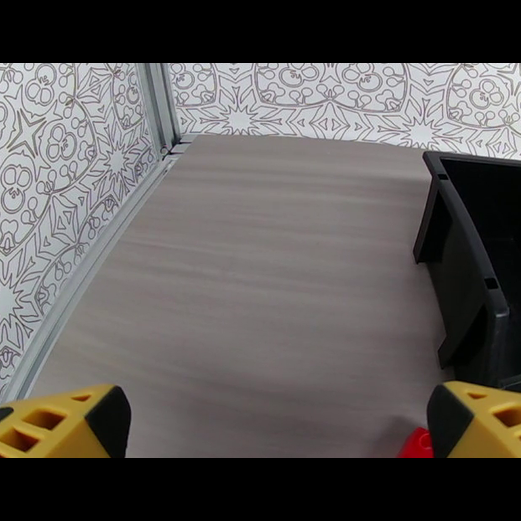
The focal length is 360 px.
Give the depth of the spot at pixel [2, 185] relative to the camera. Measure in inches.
9.3
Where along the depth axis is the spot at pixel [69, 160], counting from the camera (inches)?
12.4
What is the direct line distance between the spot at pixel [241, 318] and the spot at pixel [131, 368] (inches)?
3.2
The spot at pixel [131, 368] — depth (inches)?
8.3
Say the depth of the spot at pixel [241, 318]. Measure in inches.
9.3
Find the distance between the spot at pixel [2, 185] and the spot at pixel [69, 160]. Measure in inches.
3.7
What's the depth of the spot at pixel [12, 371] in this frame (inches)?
10.0
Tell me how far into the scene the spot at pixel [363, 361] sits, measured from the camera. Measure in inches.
8.1
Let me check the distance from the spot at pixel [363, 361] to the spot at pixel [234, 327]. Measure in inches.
3.4
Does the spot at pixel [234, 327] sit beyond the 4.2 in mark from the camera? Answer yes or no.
Yes
